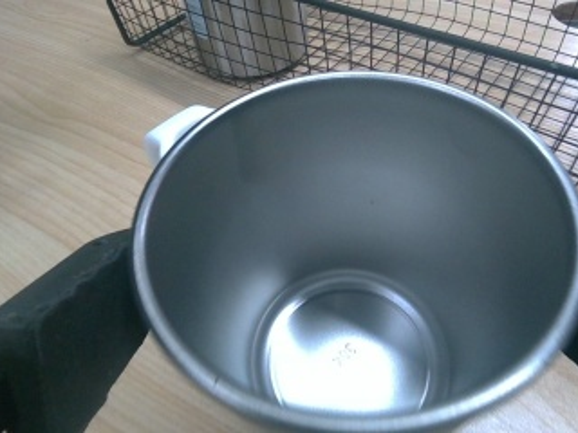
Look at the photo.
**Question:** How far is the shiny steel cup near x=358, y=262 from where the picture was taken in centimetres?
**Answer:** 12.0cm

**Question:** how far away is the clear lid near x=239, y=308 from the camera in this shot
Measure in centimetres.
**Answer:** I can't answer that: there isn't a clear lid in the photo.

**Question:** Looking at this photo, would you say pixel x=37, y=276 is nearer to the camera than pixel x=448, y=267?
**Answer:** nope

